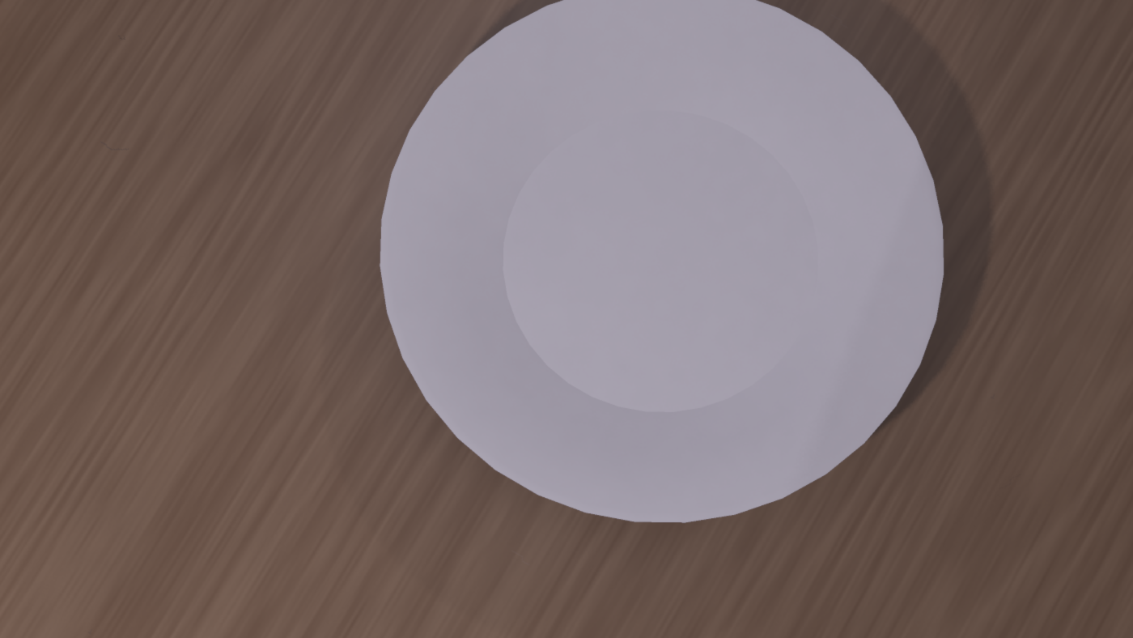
- Between the plate at (662, 255) and the point at (862, 185), what's the distance?
- Approximately 7.0 centimetres.
- Between the point at (990, 204) and the point at (808, 206), what's the distance?
- Approximately 6.2 centimetres.
- Between the point at (560, 115) and the point at (222, 620), what's the distance?
- Approximately 20.2 centimetres.
- Between the point at (619, 14) and the point at (829, 379), what's the distance?
- Approximately 14.3 centimetres.
